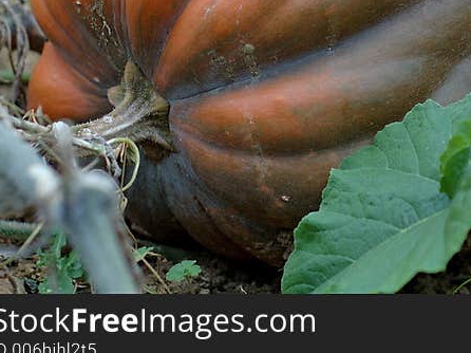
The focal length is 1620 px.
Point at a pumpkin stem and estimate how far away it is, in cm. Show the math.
Pixel: (132, 112)
Edges: (72, 128), (169, 105)
Size in pixels = sqrt((169 - 72)**2 + (128 - 105)**2) = 100 px
Real size ~ 5.0 cm
Distance = focal length * real size / size in pixels = 1620 * 5.0 / 100 = 81.0 cm
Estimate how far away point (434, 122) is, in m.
0.756
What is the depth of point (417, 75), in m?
0.797
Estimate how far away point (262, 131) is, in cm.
78.2
